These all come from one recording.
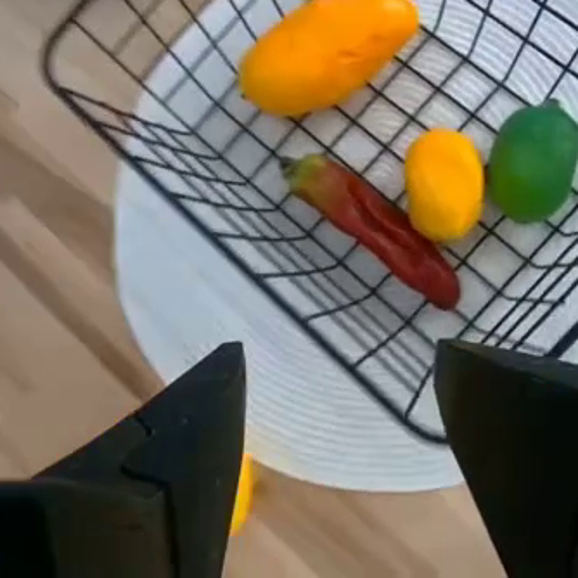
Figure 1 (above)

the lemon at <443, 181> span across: 4.3 cm
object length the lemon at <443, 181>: 6.6 cm
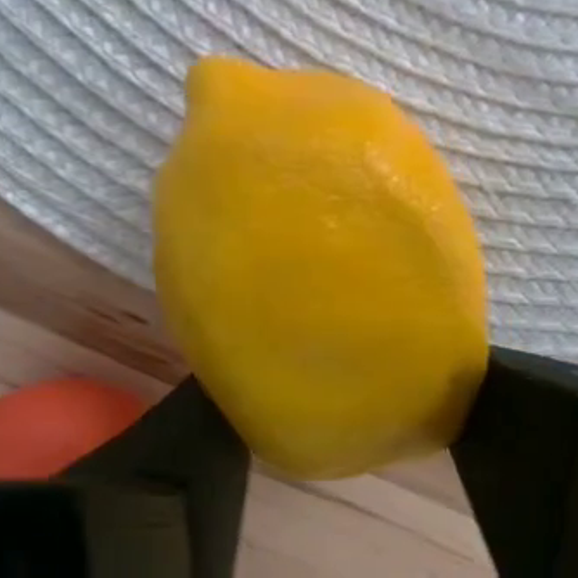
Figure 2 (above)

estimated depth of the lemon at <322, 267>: 7.7 cm
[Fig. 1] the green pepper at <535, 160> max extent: 7.2 cm
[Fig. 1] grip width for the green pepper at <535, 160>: 4.6 cm
